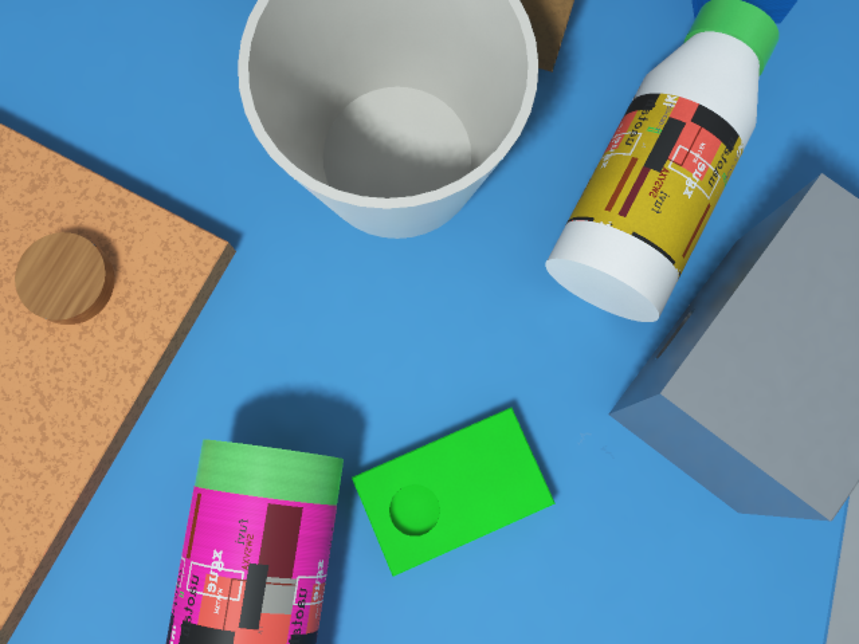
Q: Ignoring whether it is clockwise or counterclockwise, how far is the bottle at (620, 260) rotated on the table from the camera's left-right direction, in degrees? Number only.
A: 62
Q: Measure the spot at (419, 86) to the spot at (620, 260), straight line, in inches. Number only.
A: 4.2
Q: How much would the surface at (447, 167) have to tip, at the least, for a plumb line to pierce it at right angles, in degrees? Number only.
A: 0
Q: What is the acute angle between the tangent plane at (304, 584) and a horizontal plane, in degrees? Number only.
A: 53
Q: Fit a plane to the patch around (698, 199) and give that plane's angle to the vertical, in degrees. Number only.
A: 50
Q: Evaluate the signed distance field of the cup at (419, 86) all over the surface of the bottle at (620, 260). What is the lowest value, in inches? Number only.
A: 1.3
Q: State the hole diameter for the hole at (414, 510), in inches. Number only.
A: 0.7
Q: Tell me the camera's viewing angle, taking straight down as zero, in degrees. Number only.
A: 10
